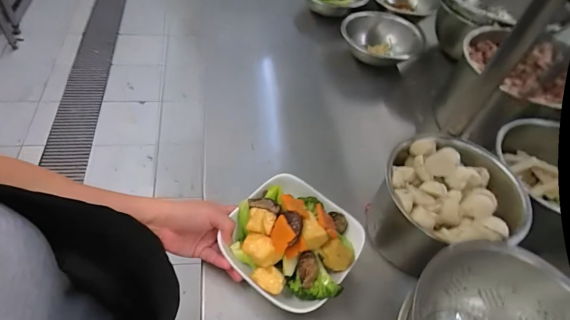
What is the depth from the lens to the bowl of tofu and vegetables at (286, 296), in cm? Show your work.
Edges: (249, 195), (347, 275)
True span across the view: about 14.9 cm
Span in the image = sqrt((347 - 249)^2 + (275 - 195)^2) = 127 px
Focal length: about 360 px
Distance = focal length * true span / span in the image = 360 * 14.9 / 127 = 42.2 cm
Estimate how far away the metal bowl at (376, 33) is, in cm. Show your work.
Edges: (342, 37), (425, 37)
True span across the view: about 16.7 cm
Span in the image = 425 - 342 = 83 px
Distance = focal length * true span / span in the image = 360 * 16.7 / 83 = 72.4 cm
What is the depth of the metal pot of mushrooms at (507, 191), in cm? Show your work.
Edges: (365, 209), (532, 209)
True span across the view: about 21.1 cm
Span in the image = 532 - 365 = 167 px
Distance = focal length * true span / span in the image = 360 * 21.1 / 167 = 45.5 cm
